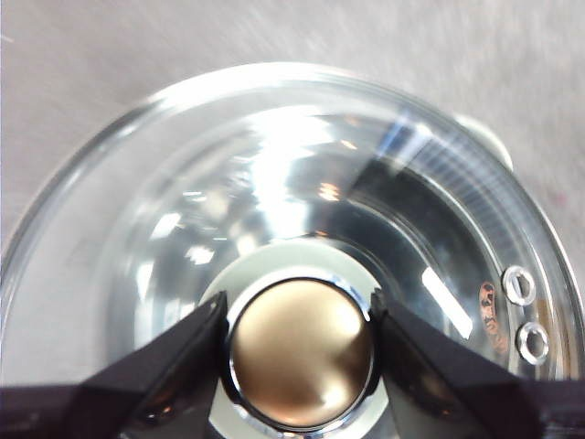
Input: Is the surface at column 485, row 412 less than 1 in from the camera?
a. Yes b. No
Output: b.
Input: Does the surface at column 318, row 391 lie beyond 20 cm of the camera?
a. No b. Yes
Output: a.
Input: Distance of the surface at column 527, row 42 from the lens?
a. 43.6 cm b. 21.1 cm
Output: a.
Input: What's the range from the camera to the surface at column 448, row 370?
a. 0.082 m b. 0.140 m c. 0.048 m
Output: a.
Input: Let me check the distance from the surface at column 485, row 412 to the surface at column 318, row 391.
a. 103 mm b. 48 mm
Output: b.
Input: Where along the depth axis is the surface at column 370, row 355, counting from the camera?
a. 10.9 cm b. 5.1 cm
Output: a.
